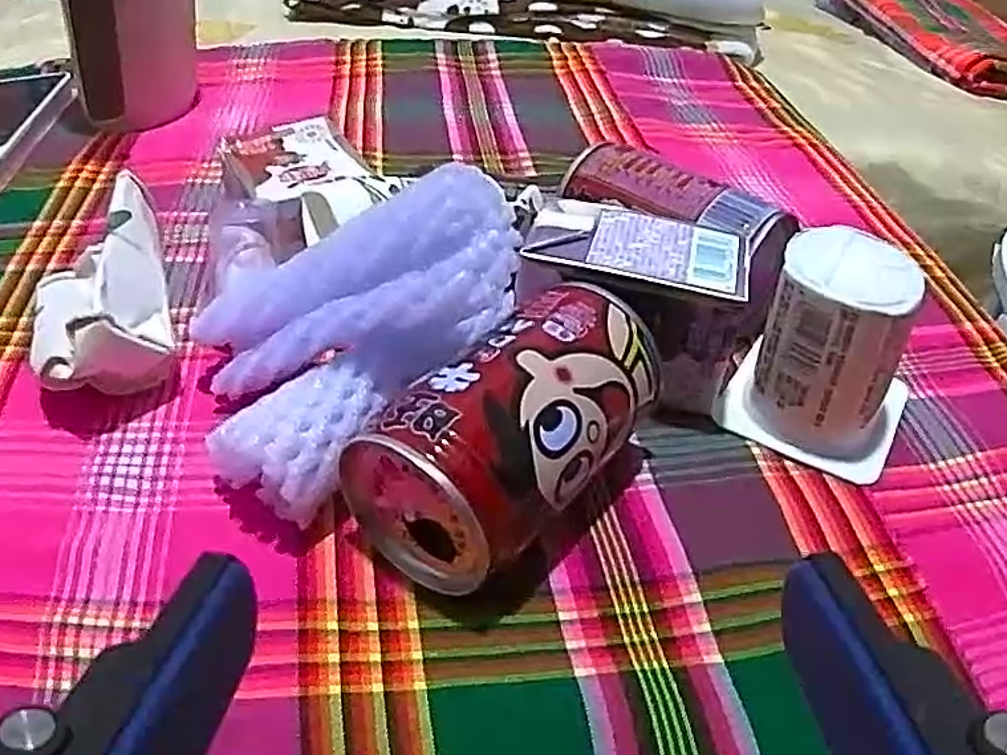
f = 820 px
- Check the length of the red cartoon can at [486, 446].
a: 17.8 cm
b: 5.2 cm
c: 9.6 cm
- c
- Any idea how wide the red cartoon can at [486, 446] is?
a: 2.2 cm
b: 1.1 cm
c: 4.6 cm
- c
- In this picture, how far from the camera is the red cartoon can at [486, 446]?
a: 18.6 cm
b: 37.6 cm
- a
